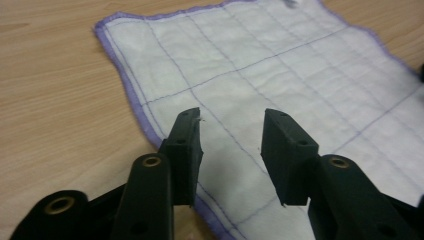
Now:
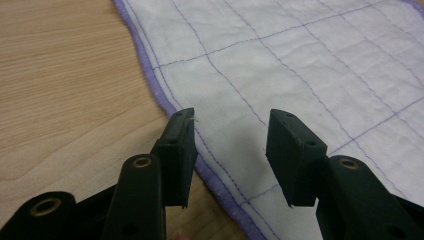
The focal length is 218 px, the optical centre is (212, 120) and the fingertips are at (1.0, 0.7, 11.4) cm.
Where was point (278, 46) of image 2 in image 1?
[254, 77]
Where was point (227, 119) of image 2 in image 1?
[212, 150]
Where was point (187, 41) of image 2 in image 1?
[171, 77]
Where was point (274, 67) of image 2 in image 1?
[252, 97]
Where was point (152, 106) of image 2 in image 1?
[143, 142]
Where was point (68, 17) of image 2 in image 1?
[57, 58]
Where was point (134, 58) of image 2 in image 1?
[123, 96]
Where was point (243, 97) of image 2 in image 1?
[225, 127]
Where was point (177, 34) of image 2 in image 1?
[162, 70]
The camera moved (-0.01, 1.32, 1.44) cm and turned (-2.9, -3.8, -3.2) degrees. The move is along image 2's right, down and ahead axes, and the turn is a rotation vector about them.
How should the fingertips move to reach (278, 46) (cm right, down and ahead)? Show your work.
In image 1: (254, 77)
Lens distortion: small
With the camera's turn undone = (254, 77) rotated by (2.9, 3.8, 3.2) degrees = (273, 68)
Parallax in y = 68 - 46 = 22 px
Pixels from centre = 68 - 120 = -52 px
Depth = (focal length * move down - pixels from centre * move ahead) / parallax = (218 * 1.32 - (-52) * 1.44) / 22 = (287.76 - (-74.88)) / 22 = 362.64 / 22 = 16.5 cm
Right of the camera = (x - centre x) * depth / focal length = (278 - 212) * 16.5 / 218 = 5.0 cm
Down from the camera = (y - centre y) * depth / focal length = (46 - 120) * 16.5 / 218 = -5.6 cm
From the fingertips = (right, down, depth) - fingertips = (5.0, -5.6, 16.5) - (1.0, 0.7, 11.4) = (4.0, -6.3, 5.1) cm
Between the fingers? no
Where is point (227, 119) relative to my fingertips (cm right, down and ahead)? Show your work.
In image 1: (212, 150)
Lens distortion: small
With the camera's turn undone = (212, 150) rotated by (2.9, 3.8, 3.2) degrees = (225, 139)
Parallax in y = 139 - 119 = 20 px
Pixels from centre = 139 - 120 = 19 px
Depth = (focal length * move down - pixels from centre * move ahead) / parallax = (218 * 1.32 - 19 * 1.44) / 20 = (287.76 - 27.36) / 20 = 260.4 / 20 = 13.0 cm
Right of the camera = (x - centre x) * depth / focal length = (227 - 212) * 13.0 / 218 = 0.9 cm
Down from the camera = (y - centre y) * depth / focal length = (119 - 120) * 13.0 / 218 = -0.1 cm
From the fingertips = (right, down, depth) - fingertips = (0.9, -0.1, 13.0) - (1.0, 0.7, 11.4) = (-0.1, -0.8, 1.6) cm
Between the fingers? no
